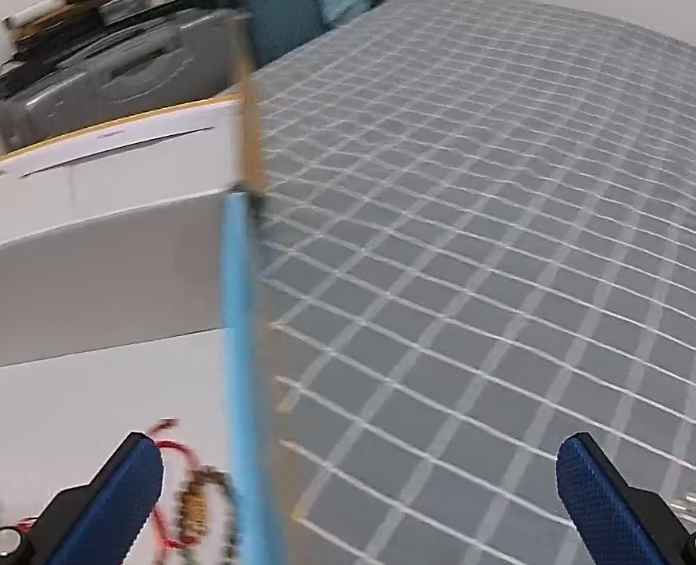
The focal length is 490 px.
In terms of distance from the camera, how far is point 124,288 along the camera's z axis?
0.324m

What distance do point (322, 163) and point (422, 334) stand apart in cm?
28.7

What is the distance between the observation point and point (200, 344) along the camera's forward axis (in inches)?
14.12

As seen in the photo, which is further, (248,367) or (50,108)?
(50,108)

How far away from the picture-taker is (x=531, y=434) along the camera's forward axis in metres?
0.287

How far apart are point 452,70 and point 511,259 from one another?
0.476 metres

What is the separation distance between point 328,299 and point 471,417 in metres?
0.150

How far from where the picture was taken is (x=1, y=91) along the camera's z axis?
24.29 inches

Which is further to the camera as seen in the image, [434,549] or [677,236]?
[677,236]

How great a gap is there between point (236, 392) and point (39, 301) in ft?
0.750

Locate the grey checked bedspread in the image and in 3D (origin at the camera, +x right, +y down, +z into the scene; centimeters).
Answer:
[550, 265], at (18.0, -1.7, 40.9)

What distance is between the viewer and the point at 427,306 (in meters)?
0.380

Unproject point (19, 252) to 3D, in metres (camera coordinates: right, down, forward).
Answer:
(-0.228, -0.024, 0.285)

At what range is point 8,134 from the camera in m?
0.638

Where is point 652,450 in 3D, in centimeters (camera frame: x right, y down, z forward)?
(20.1, 10.9, 26.5)

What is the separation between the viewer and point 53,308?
324 mm

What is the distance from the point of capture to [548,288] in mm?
387

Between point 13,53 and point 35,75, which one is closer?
point 35,75
